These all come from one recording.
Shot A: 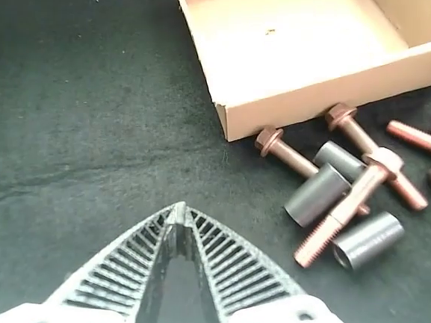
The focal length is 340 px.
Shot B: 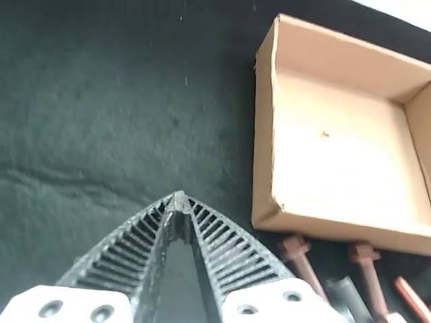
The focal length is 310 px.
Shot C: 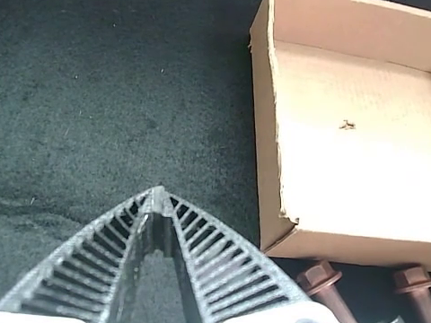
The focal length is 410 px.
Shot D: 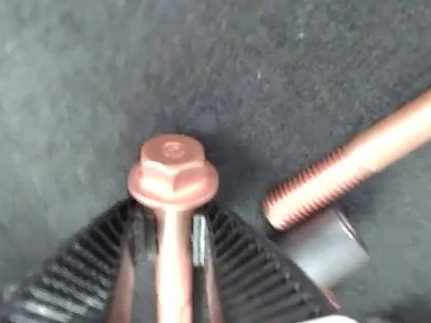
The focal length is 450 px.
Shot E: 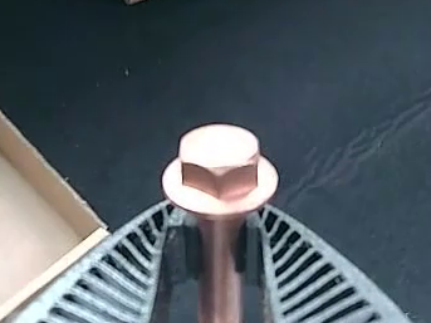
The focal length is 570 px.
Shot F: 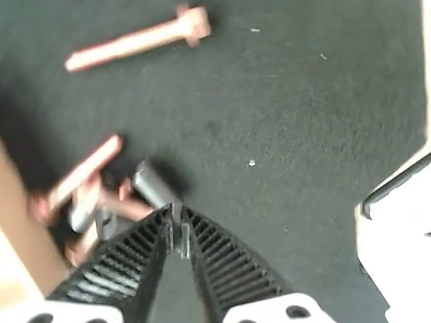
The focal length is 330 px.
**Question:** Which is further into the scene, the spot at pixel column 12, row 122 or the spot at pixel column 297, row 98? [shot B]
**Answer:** spot at pixel column 297, row 98

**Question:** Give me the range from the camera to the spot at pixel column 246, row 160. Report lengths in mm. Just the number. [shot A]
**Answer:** 228

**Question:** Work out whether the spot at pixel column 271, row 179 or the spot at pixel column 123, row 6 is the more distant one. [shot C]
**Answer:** spot at pixel column 123, row 6

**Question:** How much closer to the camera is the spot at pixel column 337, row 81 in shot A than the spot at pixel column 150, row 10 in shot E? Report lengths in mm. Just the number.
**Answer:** 219

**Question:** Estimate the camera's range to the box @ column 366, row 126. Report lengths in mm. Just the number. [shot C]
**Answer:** 267

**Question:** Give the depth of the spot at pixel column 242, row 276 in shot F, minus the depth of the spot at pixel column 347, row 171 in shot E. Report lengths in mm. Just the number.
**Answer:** -289

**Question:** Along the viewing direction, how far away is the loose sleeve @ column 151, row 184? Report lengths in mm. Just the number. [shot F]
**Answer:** 212

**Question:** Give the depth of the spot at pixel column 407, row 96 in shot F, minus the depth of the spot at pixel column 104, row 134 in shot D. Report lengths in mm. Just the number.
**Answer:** 80

